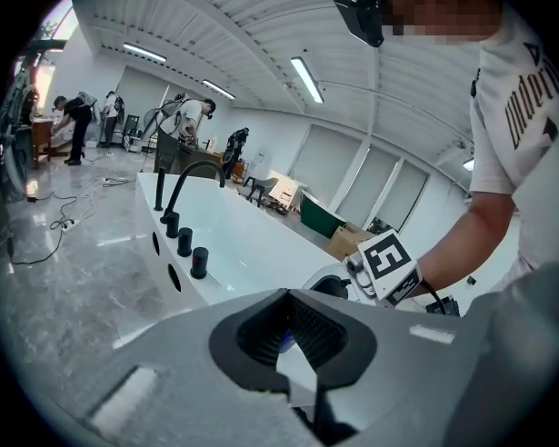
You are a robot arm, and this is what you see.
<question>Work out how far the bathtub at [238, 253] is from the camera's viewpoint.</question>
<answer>Roughly 1.2 metres from the viewpoint.</answer>
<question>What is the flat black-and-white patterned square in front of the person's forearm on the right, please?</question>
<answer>A fiducial marker</answer>
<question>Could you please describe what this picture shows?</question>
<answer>A fisheye view from a gripper shows a white bathtub with black fittings in a large, bright room, with a person in a white shirt close by on the right and other people working in the background.</answer>
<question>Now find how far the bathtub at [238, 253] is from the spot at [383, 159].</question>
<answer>Close to 4.0 metres.</answer>
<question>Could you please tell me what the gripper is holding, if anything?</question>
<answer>Nothing that can be seen</answer>
